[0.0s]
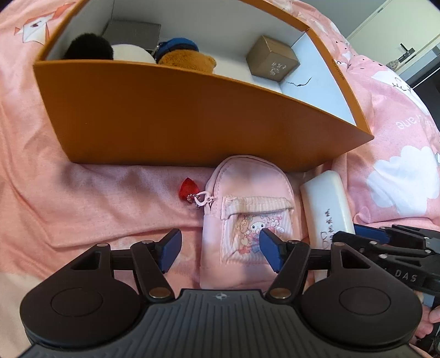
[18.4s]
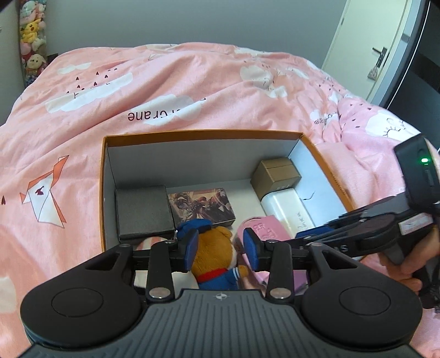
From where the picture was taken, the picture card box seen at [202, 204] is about 11.5 in away.
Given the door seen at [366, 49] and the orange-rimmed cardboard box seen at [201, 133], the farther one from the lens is the door.
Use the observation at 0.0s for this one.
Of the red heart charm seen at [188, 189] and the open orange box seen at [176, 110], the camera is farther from the red heart charm.
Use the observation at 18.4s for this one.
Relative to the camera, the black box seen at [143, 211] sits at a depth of 9.8 in.
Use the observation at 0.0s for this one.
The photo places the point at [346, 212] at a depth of 7.7 in.
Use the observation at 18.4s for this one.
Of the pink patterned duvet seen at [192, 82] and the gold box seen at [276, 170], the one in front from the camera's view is the gold box.
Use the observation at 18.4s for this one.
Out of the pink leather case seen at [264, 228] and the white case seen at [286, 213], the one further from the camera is the white case.
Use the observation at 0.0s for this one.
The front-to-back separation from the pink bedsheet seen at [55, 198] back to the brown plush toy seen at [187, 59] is 1.8 in.
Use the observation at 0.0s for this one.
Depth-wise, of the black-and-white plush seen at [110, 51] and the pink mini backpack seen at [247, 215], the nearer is the black-and-white plush.
